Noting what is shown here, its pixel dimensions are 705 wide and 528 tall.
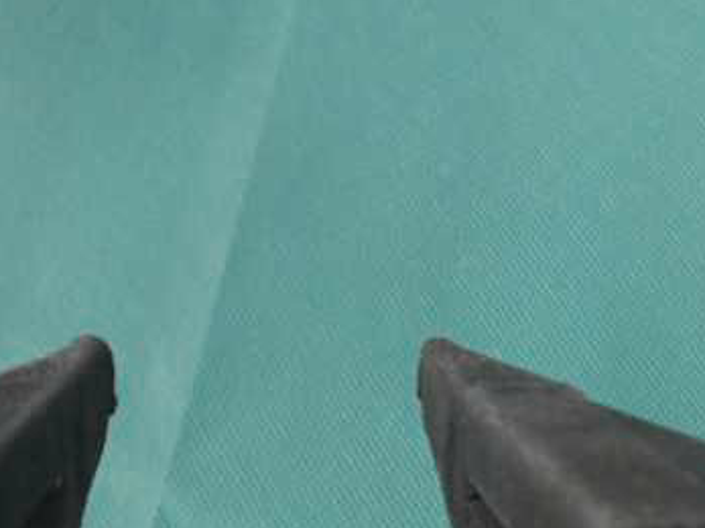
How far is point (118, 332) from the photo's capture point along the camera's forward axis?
281 millimetres

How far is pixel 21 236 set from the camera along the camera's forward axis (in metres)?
0.290

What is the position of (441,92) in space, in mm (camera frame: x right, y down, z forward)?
(20, -39, 307)

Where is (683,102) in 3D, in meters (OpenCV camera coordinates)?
(0.076, -0.037, 0.307)

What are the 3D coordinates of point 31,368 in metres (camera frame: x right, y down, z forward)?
(-0.033, 0.011, 0.136)

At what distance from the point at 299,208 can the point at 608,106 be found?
75mm

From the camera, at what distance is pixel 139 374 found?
0.911 feet

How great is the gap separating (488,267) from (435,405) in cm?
14.1

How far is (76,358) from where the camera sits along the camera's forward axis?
139 millimetres

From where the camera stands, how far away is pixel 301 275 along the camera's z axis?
0.944 ft

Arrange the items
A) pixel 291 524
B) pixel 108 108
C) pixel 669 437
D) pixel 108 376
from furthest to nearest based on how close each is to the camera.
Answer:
pixel 108 108, pixel 291 524, pixel 108 376, pixel 669 437

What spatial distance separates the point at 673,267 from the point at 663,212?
13 mm

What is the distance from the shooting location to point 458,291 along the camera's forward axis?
28.7 cm

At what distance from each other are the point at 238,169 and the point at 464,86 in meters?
0.056

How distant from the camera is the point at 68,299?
0.284 m

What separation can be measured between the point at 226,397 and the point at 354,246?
0.044 meters

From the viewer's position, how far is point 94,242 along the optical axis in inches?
11.41

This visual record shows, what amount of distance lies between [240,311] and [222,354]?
1.0cm

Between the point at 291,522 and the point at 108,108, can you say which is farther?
the point at 108,108

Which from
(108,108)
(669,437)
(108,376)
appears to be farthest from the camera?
(108,108)

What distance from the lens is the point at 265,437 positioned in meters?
0.273

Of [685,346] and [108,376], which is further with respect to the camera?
[685,346]
